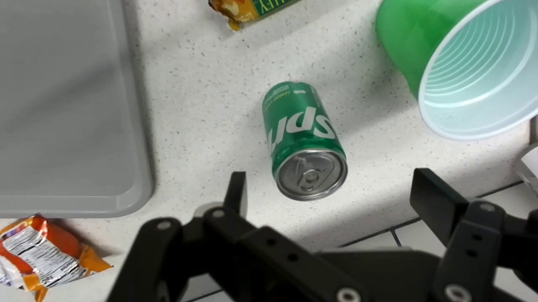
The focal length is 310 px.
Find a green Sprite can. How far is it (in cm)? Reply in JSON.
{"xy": [307, 154], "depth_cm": 21.2}
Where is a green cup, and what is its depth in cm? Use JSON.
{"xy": [479, 86], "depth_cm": 21.9}
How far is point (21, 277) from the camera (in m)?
0.350
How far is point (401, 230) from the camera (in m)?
0.445
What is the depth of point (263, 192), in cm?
38.0
